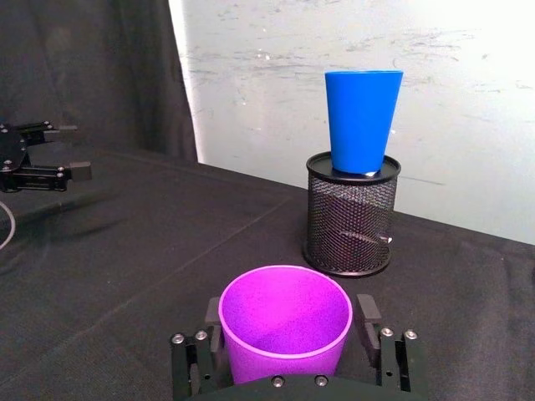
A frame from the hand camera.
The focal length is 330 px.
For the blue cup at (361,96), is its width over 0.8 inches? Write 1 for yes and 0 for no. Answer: 1
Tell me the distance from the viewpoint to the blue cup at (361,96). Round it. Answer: About 25 centimetres.
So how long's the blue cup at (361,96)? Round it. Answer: Roughly 8 centimetres at its longest.
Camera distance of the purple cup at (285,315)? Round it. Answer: Depth: 17 centimetres.
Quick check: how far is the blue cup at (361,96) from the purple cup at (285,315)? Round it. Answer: 18 centimetres
